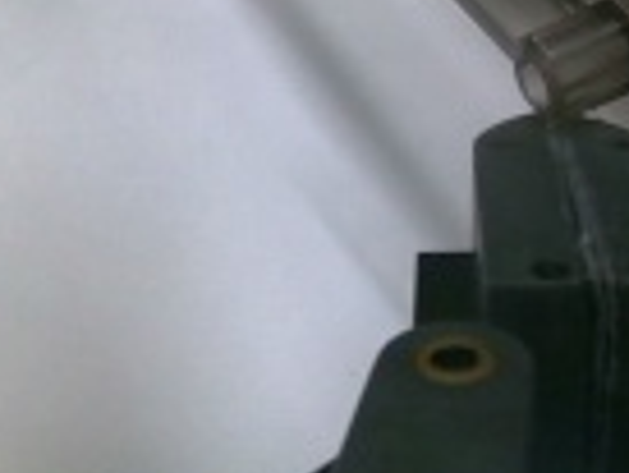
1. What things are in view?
A dark gripper-like mechanism, a translucent greyish-brown part at the upper right, and a plain surface with soft shadows are in view.
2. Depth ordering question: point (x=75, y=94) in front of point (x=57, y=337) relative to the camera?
No
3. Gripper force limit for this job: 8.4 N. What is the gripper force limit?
8.4 N
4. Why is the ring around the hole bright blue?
The ring around the hole isn't blue; it is a brassy yellow-brown.
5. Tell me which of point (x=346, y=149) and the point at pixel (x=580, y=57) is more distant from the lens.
Point (x=346, y=149)
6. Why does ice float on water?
Ice floats because it is less dense than liquid water.
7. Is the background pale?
Yes, the background is a pale, whitish surface.
